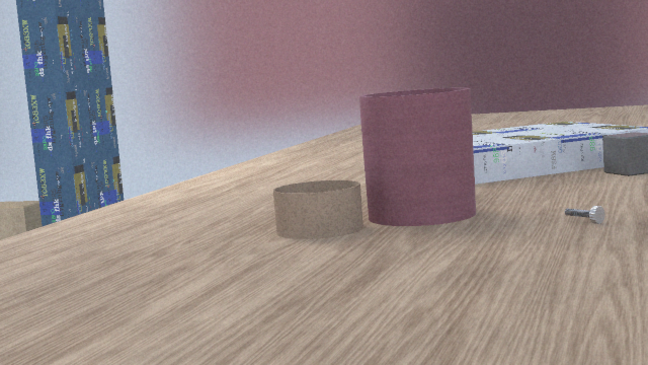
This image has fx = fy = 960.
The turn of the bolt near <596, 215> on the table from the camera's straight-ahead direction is 38°.
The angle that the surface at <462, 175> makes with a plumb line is 1°.
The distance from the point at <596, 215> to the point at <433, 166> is 118 millimetres.
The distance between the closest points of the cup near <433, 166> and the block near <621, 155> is 191 millimetres.
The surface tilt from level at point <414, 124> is 90°.
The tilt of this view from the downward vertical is 83°.
